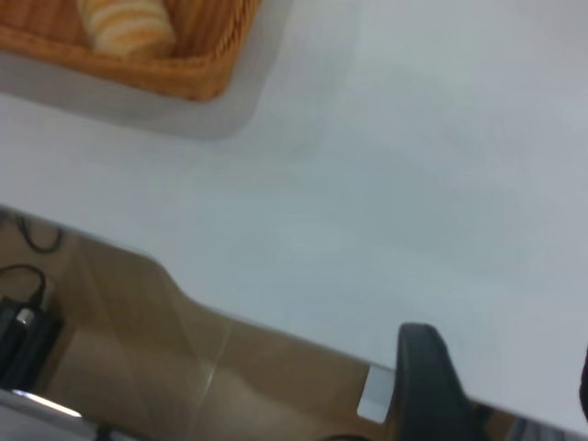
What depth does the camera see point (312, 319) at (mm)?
That's 414 millimeters.
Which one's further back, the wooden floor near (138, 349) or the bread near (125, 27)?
The wooden floor is deeper.
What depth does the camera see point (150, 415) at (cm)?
I'd estimate 135.6 centimeters.
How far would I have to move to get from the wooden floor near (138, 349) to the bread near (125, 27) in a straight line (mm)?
Roughly 1120 millimeters in a straight line.
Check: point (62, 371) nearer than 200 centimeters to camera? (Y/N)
Y
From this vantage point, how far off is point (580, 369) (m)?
0.406 meters from the camera.
